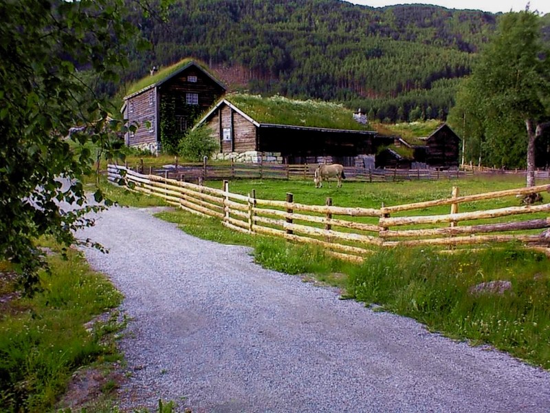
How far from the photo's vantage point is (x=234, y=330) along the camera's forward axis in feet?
21.3

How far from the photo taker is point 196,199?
19109 mm

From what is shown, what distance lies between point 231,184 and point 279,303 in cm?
2182

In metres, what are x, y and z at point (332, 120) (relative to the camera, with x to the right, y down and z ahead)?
(4.89, -7.35, 41.72)

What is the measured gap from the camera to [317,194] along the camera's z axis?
24.5m

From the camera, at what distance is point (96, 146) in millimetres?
3123

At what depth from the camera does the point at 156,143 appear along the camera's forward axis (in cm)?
4362

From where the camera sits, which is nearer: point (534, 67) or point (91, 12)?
point (91, 12)

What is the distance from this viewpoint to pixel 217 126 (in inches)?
1604

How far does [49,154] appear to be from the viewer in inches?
117

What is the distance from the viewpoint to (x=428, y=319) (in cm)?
676

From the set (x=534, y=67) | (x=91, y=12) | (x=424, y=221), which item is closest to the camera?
(x=91, y=12)

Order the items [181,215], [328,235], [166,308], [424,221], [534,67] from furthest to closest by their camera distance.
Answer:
[534,67], [181,215], [328,235], [424,221], [166,308]

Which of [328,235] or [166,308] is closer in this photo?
[166,308]

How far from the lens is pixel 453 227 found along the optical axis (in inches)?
347

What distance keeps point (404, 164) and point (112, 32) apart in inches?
2056

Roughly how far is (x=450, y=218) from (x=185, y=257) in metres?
5.76

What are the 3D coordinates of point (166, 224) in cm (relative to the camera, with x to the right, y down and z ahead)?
(-364, 61, 1644)

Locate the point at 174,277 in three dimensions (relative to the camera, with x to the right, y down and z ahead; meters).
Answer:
(-1.93, 1.35, 9.37)

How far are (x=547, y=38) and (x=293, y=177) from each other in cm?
1761

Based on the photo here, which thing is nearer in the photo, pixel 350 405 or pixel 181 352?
pixel 350 405

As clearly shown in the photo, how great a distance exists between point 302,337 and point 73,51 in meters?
4.45

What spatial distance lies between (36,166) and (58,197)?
0.79 m
